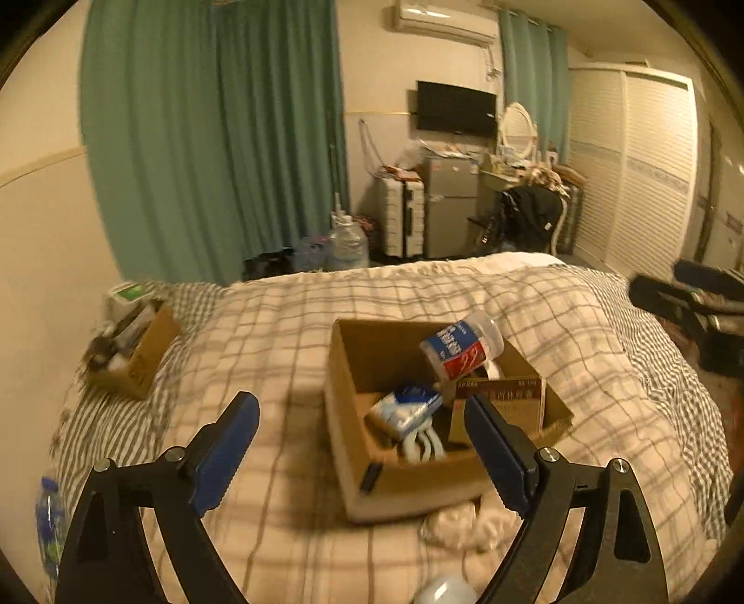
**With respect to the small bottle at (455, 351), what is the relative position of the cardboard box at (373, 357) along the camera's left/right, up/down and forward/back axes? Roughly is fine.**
left 0.09 m, then down 0.01 m, then forward 0.04 m

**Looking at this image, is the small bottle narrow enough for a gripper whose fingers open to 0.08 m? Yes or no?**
yes

